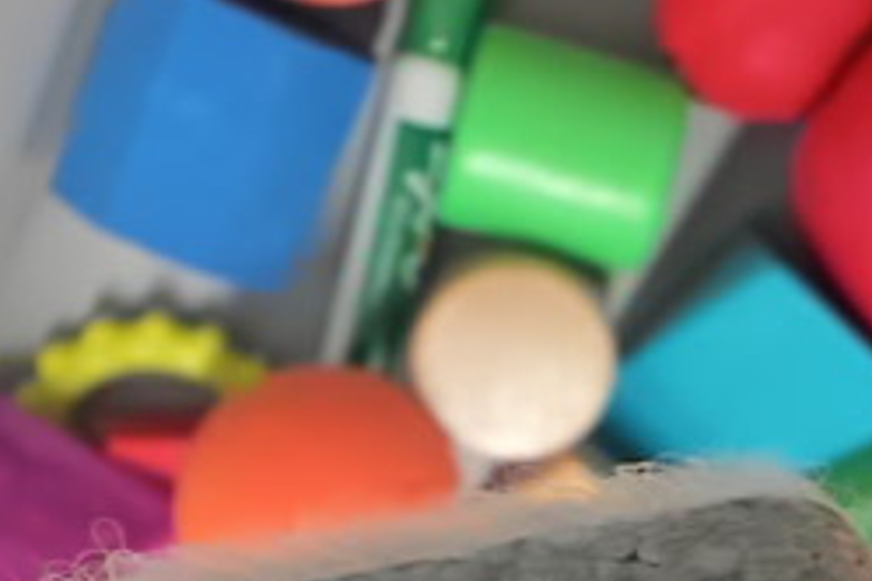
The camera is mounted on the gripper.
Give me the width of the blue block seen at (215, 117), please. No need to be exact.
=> 5cm.
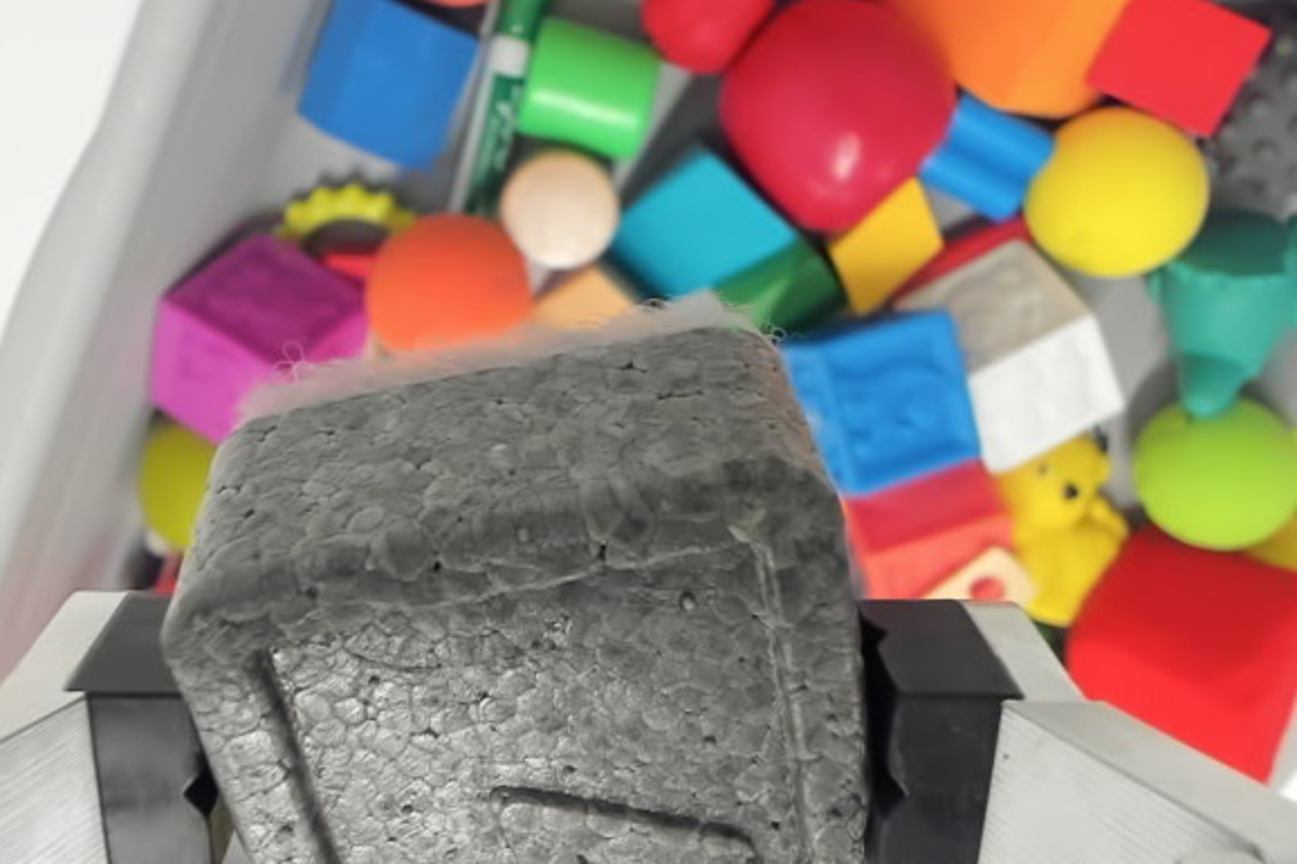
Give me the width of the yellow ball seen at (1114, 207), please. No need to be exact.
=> 6cm.
